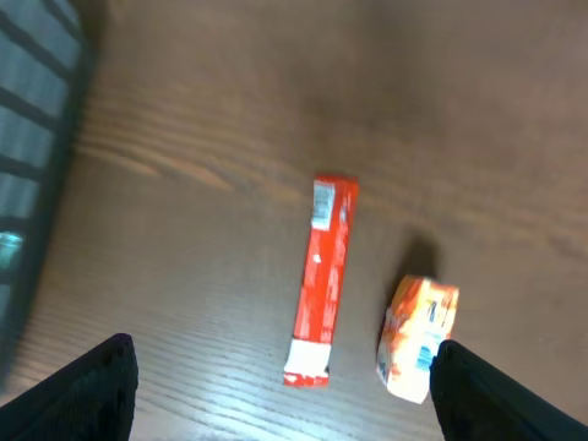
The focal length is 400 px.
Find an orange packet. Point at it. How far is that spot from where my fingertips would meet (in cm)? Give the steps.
Where the fingertips would meet: at (282, 361), depth ≈ 9.5 cm
Orange packet: at (422, 311), depth ≈ 25.0 cm
Forward = object depth − fingertip depth = 25.0 − 9.5 = 15.5 cm
Right of the fingertips ≈ 8.6 cm
Down from the fingertips ≈ 2.4 cm
Straight-line distance = √(forward² + right² + down²) = √(15.5² + 8.6² + 2.4²) = 17.9 cm
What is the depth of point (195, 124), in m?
0.316
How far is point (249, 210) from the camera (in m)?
0.309
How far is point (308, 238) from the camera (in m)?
0.305
